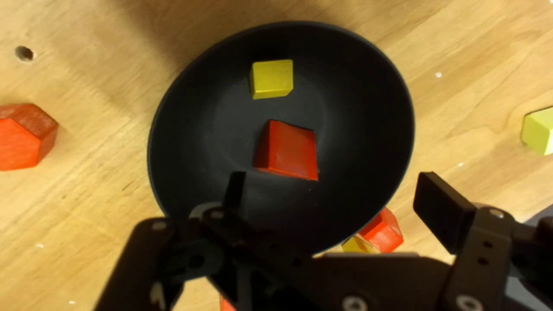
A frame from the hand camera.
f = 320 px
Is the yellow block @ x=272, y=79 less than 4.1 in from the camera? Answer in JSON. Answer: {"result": false}
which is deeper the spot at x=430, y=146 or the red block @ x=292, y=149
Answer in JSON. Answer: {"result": "spot at x=430, y=146"}
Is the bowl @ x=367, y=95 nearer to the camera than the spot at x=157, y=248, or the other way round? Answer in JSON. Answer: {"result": "spot at x=157, y=248"}
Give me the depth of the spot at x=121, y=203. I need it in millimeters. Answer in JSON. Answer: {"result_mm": 264}
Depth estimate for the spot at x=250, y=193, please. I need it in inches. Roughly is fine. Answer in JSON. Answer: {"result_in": 11}
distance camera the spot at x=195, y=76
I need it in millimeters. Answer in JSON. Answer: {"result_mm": 179}
